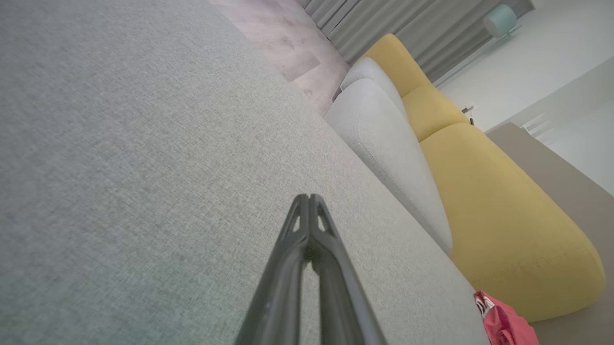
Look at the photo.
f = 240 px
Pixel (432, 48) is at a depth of 3014 mm.
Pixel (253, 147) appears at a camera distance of 209 mm.
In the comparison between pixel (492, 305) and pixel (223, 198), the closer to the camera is pixel (223, 198).
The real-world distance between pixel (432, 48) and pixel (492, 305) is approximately 3501 mm.
